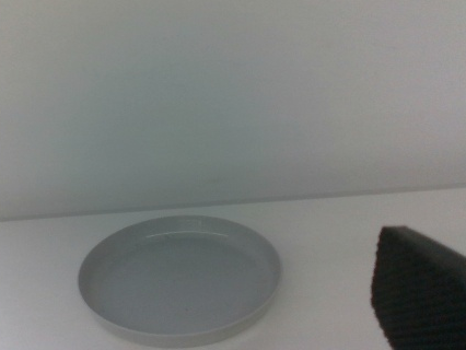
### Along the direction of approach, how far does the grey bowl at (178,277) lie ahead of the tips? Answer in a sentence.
Along the tool axis, the grey bowl at (178,277) sits beyond the tool tip by 29.0 cm.

